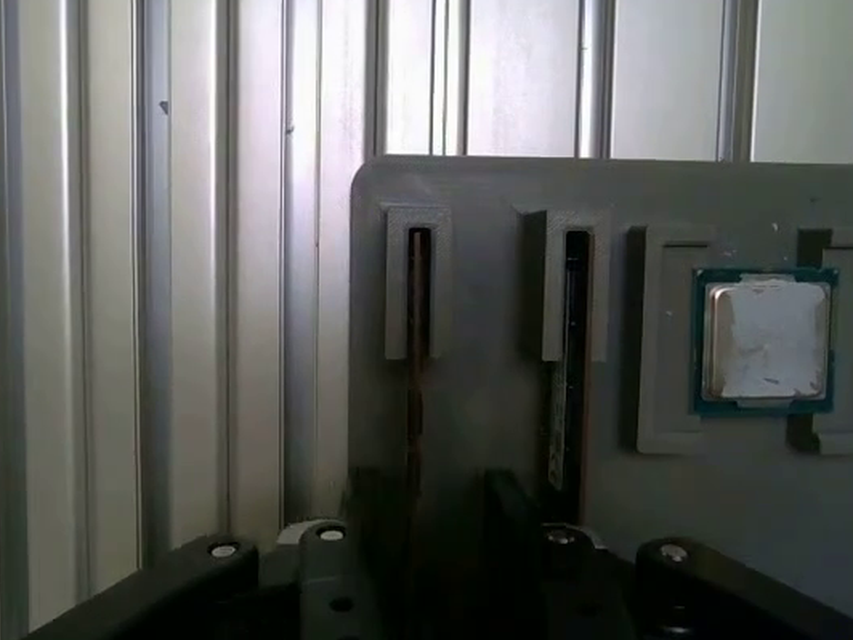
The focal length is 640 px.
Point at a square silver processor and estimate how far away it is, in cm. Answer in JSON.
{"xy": [765, 321], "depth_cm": 15.5}
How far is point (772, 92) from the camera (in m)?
0.171
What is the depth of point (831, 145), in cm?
17.2
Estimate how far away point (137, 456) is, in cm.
17.5
